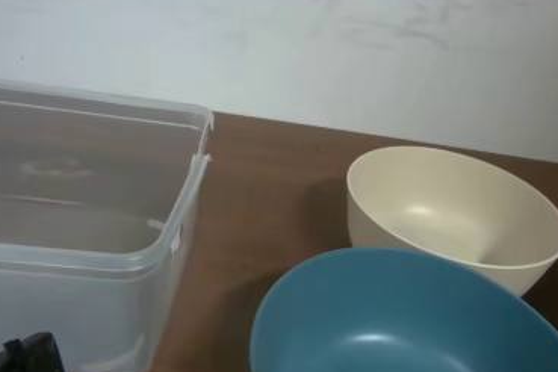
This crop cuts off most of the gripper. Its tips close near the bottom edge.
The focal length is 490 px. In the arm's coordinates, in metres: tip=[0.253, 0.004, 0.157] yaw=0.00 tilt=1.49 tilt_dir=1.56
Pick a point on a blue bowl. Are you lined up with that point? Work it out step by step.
Blue bowl: at (406, 356)
Where the gripper would land, going straight down: below the image
Offset right in the image ≈ 0.088 m
Offset up in the image ≈ 0.145 m
Image right, in the arm's axes = (cos(yaw), sin(yaw)) = (cos(0.00), sin(0.00)) = (1.000, 0.000)
Image up, in the arm's axes = (-sin(yaw), cos(yaw)) = (0.000, 1.000)
Move = offset right × image right + offset up × image up = 0.088 × (1.000, 0.000) + 0.145 × (0.000, 1.000) = (0.088, 0.145) m
Target = tip + move = (0.253, 0.004) + (0.088, 0.145) = (0.341, 0.149) m
Length of the move = √(0.088² + 0.145²) = 0.170 m
Lined up (within 0.02 m)? 0.170 ≥ 0.02, so no
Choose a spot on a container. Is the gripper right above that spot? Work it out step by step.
Container: at (9, 189)
Where the gripper would land, going straight down: below the image
Offset right in the image ≈ -0.221 m
Offset up in the image ≈ 0.282 m
Image right, in the arm's axes = (cos(yaw), sin(yaw)) = (cos(0.00), sin(0.00)) = (1.000, 0.000)
Image up, in the arm's axes = (-sin(yaw), cos(yaw)) = (0.000, 1.000)
Move = offset right × image right + offset up × image up = -0.221 × (1.000, 0.000) + 0.282 × (0.000, 1.000) = (-0.221, 0.282) m
Target = tip + move = (0.253, 0.004) + (-0.221, 0.282) = (0.032, 0.286) m
Length of the move = √((-0.221)² + 0.282²) = 0.358 m
Lined up (within 0.02 m)? 0.358 ≥ 0.02, so no
